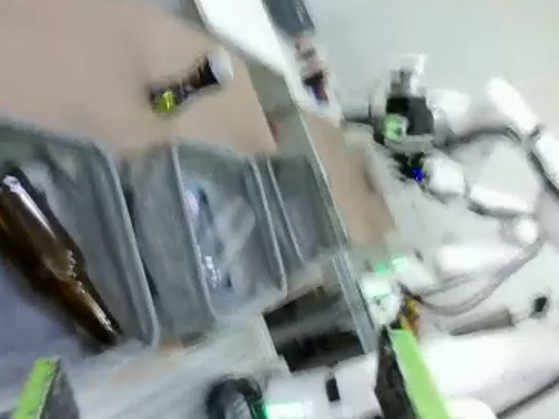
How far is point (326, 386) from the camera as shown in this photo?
1031 mm

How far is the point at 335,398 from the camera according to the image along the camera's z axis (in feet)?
3.338

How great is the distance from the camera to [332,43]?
3873mm

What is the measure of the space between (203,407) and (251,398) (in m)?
0.134

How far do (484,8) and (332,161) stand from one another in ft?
6.683

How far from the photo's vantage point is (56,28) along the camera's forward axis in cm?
65.8

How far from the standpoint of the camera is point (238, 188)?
866 millimetres

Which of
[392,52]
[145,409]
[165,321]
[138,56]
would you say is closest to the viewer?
[165,321]

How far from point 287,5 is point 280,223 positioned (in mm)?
1568

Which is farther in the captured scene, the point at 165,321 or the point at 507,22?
the point at 507,22

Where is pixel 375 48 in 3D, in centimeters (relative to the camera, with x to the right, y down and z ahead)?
(68.6, -111.6, 374.1)

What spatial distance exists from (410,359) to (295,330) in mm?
2158

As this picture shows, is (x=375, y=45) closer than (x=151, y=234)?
No

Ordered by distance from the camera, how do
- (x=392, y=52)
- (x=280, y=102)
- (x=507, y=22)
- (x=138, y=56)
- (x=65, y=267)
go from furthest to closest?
1. (x=392, y=52)
2. (x=507, y=22)
3. (x=280, y=102)
4. (x=138, y=56)
5. (x=65, y=267)

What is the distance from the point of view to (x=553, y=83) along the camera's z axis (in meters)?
3.236

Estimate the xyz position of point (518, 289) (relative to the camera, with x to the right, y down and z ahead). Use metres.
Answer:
(1.498, 0.489, 3.238)

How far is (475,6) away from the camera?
3.443 metres

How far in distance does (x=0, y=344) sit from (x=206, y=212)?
1.457 feet

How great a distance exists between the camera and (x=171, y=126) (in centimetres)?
85.4

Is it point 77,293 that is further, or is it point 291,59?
point 291,59

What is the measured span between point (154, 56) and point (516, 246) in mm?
1815

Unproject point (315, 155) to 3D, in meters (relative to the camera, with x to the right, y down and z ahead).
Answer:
(0.135, -0.197, 2.043)

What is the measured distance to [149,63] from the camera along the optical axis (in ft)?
2.840
